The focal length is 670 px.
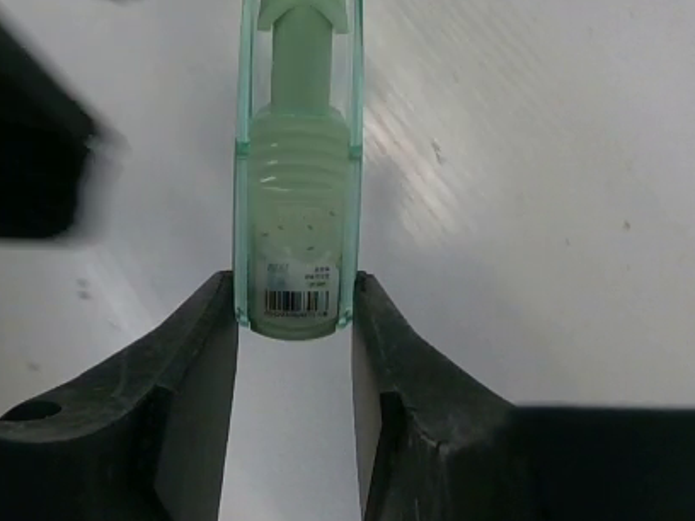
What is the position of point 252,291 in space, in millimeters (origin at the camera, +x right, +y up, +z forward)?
(-19, -6, 134)

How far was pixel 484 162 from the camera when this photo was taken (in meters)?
0.26

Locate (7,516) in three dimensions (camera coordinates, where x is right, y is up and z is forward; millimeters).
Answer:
(-24, -18, 47)

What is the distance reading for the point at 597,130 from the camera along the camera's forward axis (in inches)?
10.19

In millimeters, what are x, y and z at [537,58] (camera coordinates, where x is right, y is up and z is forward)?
(75, 80, 261)

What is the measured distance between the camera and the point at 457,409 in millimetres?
78

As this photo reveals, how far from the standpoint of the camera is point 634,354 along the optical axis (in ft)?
0.85

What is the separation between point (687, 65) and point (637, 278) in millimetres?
84

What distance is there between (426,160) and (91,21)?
15.9 cm

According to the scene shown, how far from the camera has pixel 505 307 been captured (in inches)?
10.37

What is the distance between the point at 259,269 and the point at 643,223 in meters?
0.18

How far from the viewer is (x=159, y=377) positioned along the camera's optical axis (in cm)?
8.8

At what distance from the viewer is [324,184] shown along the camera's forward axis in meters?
0.13

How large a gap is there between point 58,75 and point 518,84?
0.20 metres

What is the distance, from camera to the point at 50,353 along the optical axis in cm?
28.5

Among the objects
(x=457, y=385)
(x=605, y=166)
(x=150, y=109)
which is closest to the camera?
(x=457, y=385)

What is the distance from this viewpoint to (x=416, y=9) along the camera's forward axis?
0.27 meters

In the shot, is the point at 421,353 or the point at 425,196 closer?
the point at 421,353

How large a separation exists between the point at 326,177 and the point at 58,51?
0.695 ft

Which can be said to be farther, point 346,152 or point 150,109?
point 150,109

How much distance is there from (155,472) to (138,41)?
0.25 m

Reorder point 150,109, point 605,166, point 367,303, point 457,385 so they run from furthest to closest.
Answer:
point 150,109 > point 605,166 > point 367,303 > point 457,385

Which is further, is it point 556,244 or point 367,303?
point 556,244
